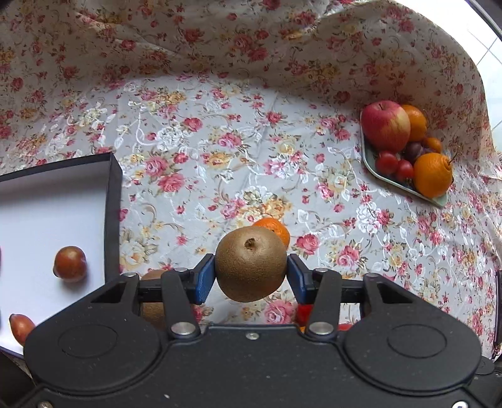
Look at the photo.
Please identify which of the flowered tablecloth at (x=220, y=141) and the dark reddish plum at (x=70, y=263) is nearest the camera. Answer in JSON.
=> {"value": "dark reddish plum"}
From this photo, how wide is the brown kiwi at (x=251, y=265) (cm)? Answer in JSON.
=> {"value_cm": 4.2}
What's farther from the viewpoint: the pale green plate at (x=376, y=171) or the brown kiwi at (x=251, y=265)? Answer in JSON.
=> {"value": "pale green plate"}
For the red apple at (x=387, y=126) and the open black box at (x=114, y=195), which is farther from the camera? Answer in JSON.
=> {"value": "red apple"}
